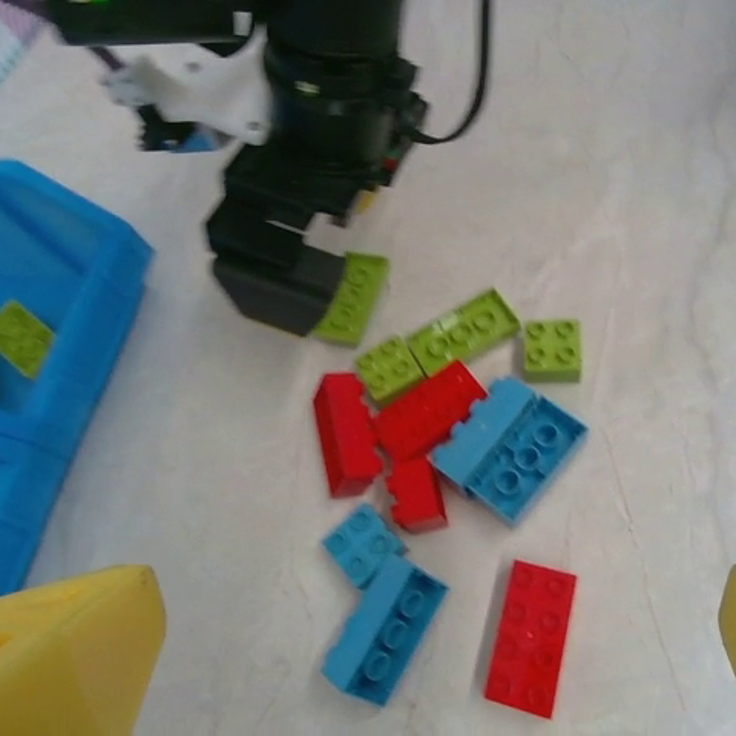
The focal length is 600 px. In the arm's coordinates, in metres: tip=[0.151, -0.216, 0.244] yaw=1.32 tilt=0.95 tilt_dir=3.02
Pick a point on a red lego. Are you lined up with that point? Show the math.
Red lego: at (528, 652)
Spot straight below the gripper: (522, 656)
Offset right in the picture ~ 0.003 m
Offset up in the picture ~ 0.001 m
Picture right, in the arm's axes = (cos(yaw), sin(yaw)) = (cos(1.32), sin(1.32)) = (0.248, 0.969)
Picture up, in the arm's axes = (-sin(yaw), cos(yaw)) = (-0.969, 0.248)
Move = offset right * picture right + offset up * picture up = 0.003 * (0.248, 0.969) + 0.001 * (-0.969, 0.248) = (0.000, 0.003) m
Goal = tip + move = (0.151, -0.216) + (0.000, 0.003) = (0.151, -0.213) m
Distance to move = sqrt(0.000**2 + 0.003**2) = 0.003 m
Lined up (within 0.02 m)? 0.003 < 0.02, so yes
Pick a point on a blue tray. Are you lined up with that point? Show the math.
Blue tray: at (34, 244)
Spot straight below the gripper: (522, 656)
Offset right in the picture ~ -0.313 m
Offset up in the picture ~ 0.259 m
Picture right, in the arm's axes = (cos(yaw), sin(yaw)) = (cos(1.32), sin(1.32)) = (0.248, 0.969)
Picture up, in the arm's axes = (-sin(yaw), cos(yaw)) = (-0.969, 0.248)
Move = offset right * picture right + offset up * picture up = -0.313 * (0.248, 0.969) + 0.259 * (-0.969, 0.248) = (-0.329, -0.239) m
Goal = tip + move = (0.151, -0.216) + (-0.329, -0.239) = (-0.178, -0.455) m
Distance to move = sqrt((-0.329)**2 + (-0.239)**2) = 0.407 m
Lined up (within 0.02 m)? 0.407 >= 0.02, so no
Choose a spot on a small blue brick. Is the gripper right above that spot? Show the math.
Small blue brick: at (361, 543)
Spot straight below the gripper: (522, 656)
Offset right in the picture ~ -0.079 m
Offset up in the picture ~ 0.054 m
Picture right, in the arm's axes = (cos(yaw), sin(yaw)) = (cos(1.32), sin(1.32)) = (0.248, 0.969)
Picture up, in the arm's axes = (-sin(yaw), cos(yaw)) = (-0.969, 0.248)
Move = offset right * picture right + offset up * picture up = -0.079 * (0.248, 0.969) + 0.054 * (-0.969, 0.248) = (-0.072, -0.063) m
Goal = tip + move = (0.151, -0.216) + (-0.072, -0.063) = (0.079, -0.279) m
Distance to move = sqrt((-0.072)**2 + (-0.063)**2) = 0.096 m
Lined up (within 0.02 m)? 0.096 >= 0.02, so no
